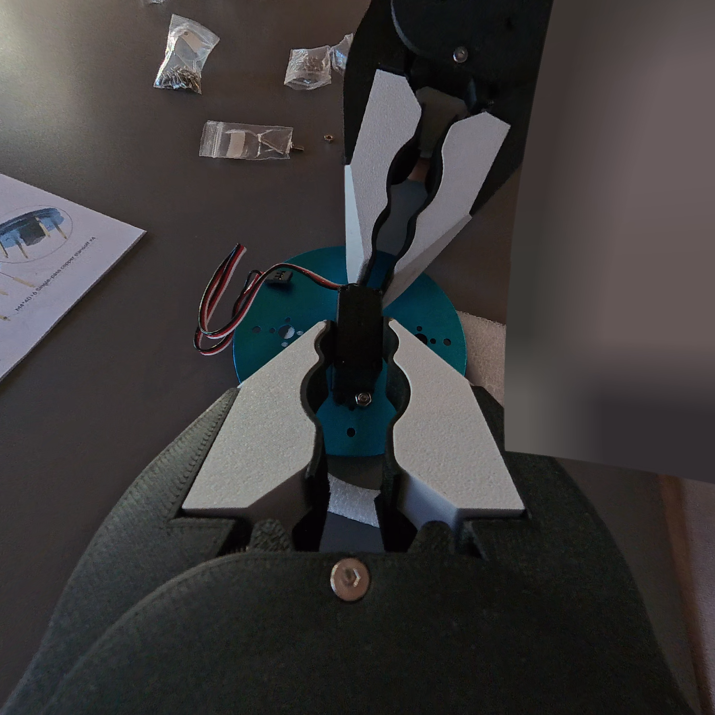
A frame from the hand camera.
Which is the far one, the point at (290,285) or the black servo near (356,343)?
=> point at (290,285)
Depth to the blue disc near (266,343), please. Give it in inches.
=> 6.4
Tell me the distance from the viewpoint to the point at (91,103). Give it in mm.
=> 251
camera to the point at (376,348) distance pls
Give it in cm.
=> 13.3
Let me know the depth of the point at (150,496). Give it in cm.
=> 6.7
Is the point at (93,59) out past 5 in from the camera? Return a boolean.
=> True
